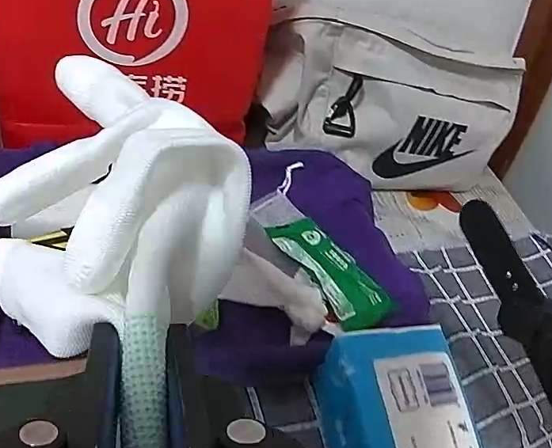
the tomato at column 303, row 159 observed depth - not found
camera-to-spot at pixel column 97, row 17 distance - 32.8 cm
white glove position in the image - column 130, row 210
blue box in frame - yes
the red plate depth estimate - not in view
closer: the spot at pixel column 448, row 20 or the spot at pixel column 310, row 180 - the spot at pixel column 310, row 180
